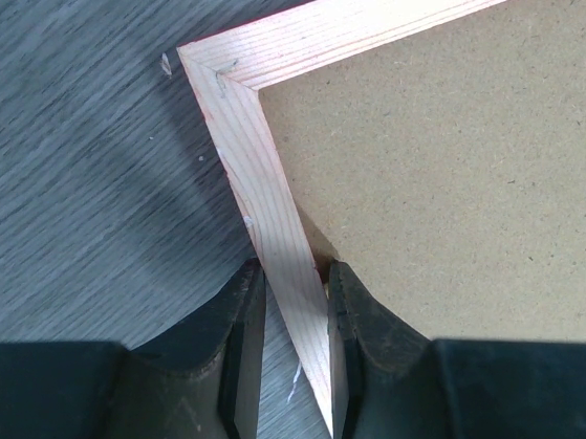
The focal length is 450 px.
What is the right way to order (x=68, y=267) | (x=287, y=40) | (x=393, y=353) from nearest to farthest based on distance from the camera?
1. (x=393, y=353)
2. (x=287, y=40)
3. (x=68, y=267)

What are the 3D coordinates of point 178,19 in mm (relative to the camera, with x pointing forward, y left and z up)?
(121, 31, 54)

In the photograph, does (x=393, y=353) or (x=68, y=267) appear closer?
(x=393, y=353)

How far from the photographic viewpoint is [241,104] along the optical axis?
124 millimetres

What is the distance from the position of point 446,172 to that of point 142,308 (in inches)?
4.34

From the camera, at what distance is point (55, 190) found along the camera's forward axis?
13.1 cm

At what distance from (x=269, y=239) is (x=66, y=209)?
0.199ft

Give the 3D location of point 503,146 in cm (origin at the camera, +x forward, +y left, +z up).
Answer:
(14.8, -7.0, 2.4)

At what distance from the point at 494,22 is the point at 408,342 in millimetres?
103

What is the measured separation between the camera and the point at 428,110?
13.8cm

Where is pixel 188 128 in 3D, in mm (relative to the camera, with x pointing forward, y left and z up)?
(132, 31, 27)

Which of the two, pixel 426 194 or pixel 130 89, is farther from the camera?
pixel 426 194

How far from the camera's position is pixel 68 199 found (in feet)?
0.43

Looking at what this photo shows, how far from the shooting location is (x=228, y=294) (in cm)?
10.8

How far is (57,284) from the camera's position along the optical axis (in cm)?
14.2

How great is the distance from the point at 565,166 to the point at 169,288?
143 mm

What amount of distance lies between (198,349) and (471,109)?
11.2 centimetres

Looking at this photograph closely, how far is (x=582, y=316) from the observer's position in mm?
189

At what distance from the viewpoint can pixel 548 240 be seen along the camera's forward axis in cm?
16.8

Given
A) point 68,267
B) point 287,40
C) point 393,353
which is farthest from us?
point 68,267

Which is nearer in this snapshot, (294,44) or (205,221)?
(294,44)

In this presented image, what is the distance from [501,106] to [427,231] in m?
0.05

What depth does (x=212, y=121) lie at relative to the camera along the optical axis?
0.407 ft
